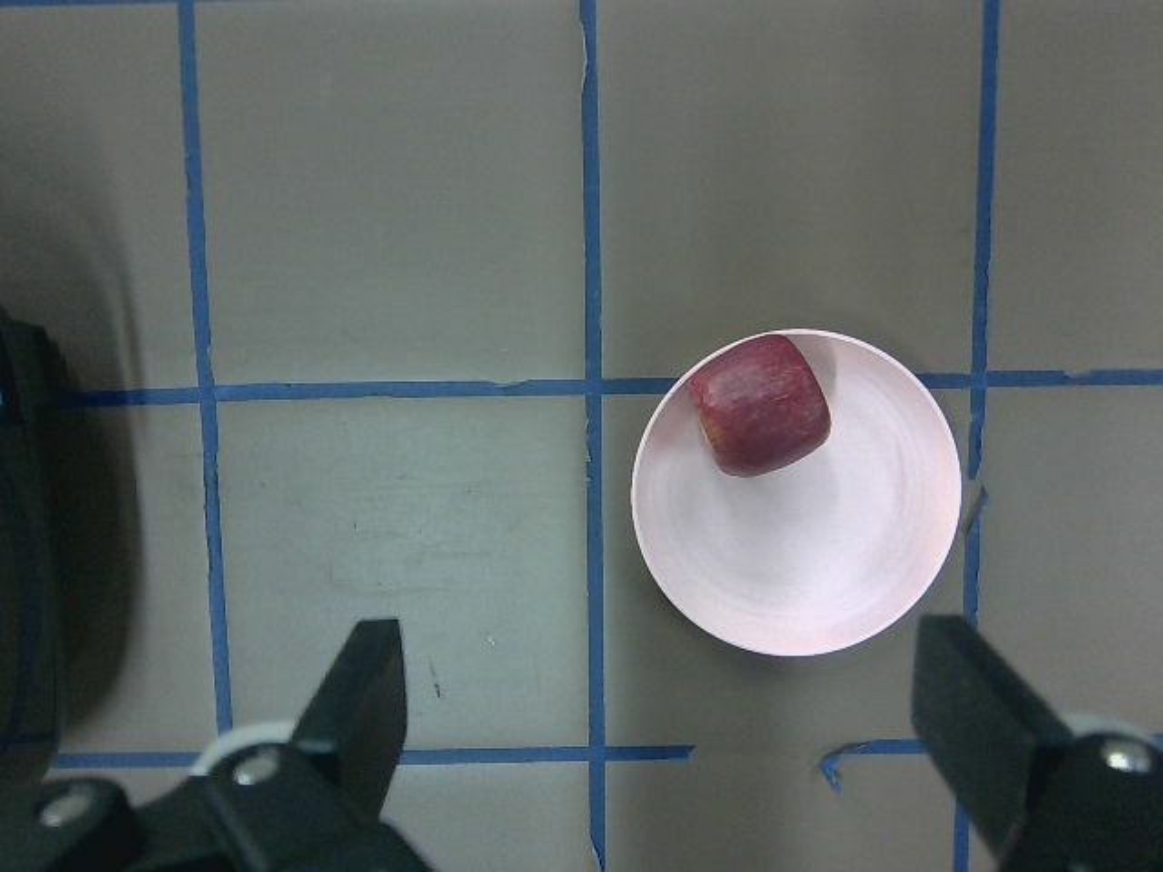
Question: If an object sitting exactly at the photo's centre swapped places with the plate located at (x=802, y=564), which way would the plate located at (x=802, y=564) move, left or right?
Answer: Left

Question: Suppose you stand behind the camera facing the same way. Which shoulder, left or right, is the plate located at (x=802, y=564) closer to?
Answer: Right

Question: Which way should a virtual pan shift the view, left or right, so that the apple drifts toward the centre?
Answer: Right

